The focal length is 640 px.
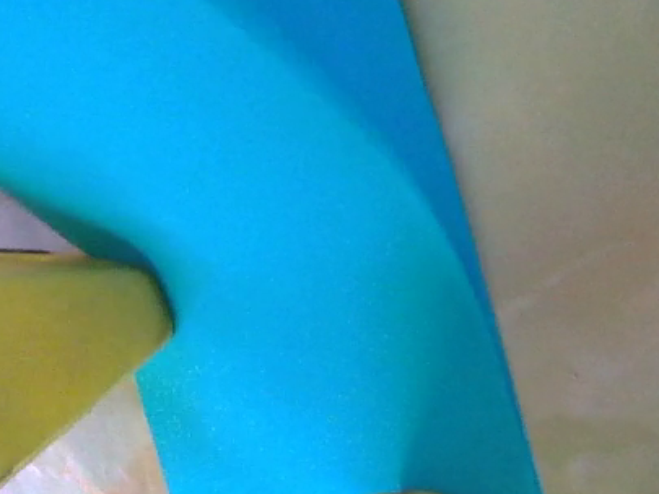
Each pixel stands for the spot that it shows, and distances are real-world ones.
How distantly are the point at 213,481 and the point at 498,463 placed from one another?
0.250ft

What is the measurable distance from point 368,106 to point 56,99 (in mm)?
79

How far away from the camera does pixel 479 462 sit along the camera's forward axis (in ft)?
0.257

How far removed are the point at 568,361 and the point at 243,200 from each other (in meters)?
0.052

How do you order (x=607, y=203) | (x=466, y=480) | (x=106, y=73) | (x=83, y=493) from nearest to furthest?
1. (x=607, y=203)
2. (x=466, y=480)
3. (x=106, y=73)
4. (x=83, y=493)

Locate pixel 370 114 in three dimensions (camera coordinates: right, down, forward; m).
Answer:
(0.005, -0.015, 0.074)

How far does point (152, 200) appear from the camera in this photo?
0.114 meters

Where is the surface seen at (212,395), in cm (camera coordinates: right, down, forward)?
(-2.2, 2.8, 12.2)

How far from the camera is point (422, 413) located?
0.271ft

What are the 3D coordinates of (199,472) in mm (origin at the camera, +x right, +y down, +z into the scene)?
(-28, 48, 137)

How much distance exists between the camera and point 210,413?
0.125 metres

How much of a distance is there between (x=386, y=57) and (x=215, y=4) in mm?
29

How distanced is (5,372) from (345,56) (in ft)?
0.238

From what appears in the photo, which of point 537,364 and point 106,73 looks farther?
point 106,73

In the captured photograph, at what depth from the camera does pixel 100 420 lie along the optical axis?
173 mm

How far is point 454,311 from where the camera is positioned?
0.074 metres

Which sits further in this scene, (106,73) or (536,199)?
(106,73)

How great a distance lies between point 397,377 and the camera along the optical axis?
0.084 m

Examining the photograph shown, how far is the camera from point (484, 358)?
0.073 m

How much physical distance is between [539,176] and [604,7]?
17 mm

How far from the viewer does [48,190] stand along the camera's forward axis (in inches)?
5.68

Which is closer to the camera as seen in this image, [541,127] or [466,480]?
[541,127]

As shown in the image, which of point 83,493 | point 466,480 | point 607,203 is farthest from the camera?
point 83,493
